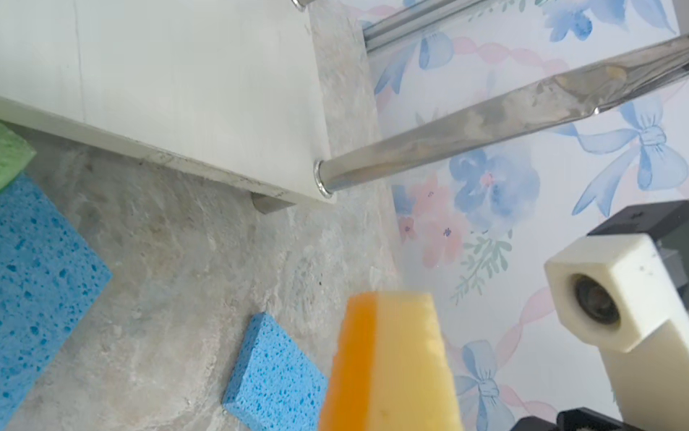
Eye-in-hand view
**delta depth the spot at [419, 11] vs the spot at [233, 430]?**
48.4 cm

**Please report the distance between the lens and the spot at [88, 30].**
23.3 cm

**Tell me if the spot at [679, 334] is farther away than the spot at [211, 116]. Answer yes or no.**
No

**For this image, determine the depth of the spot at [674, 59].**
29.6 cm

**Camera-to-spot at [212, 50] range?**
31.4 cm

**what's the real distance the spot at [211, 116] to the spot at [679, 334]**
25.4 cm

